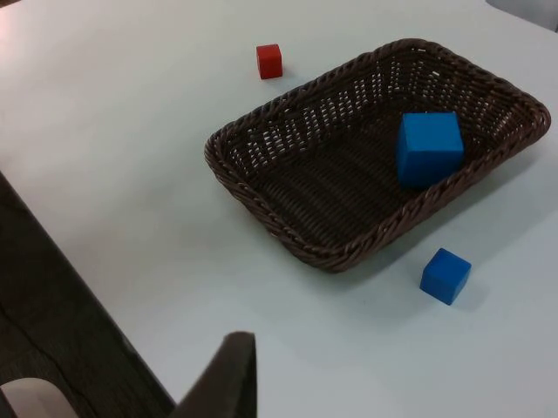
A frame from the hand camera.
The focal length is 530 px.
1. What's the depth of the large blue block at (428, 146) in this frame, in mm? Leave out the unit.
485
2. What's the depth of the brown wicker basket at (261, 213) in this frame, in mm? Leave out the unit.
438
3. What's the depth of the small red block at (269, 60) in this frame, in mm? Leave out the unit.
662
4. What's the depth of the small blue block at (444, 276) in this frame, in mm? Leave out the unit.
435
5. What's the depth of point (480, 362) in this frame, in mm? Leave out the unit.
415
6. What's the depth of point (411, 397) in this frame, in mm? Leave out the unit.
399
